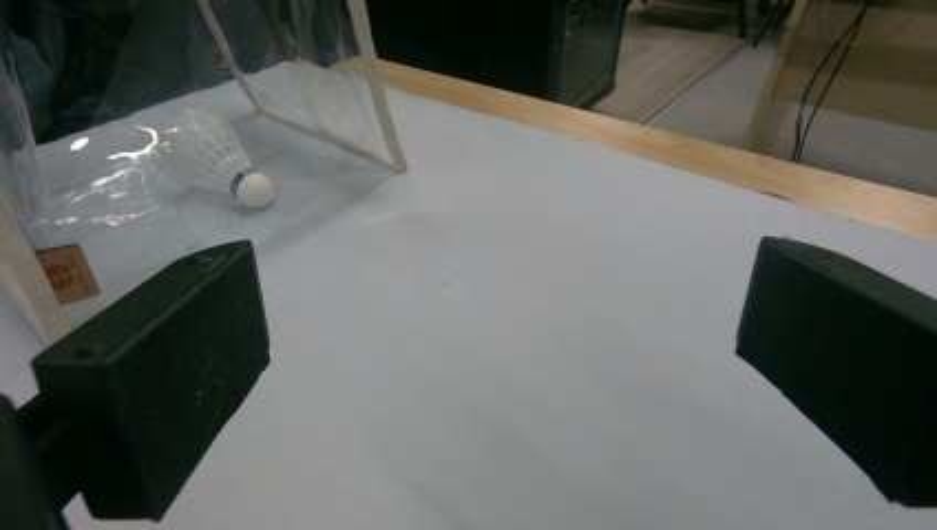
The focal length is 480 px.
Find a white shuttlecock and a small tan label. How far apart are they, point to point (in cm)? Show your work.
White shuttlecock: pixel (206, 144), depth ≈ 37.6 cm
Small tan label: pixel (69, 274), depth ≈ 23.9 cm
Offset across the image ≈ 10.0 cm
Depth offset = 37.6 - 23.9 = 13.7 cm
Total distance = sqrt(offset across the image^2 + depth offset^2) = sqrt(10.0^2 + 13.7^2) = 17.0 cm
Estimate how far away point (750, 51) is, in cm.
252.4
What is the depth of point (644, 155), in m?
0.42
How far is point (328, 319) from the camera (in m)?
0.27
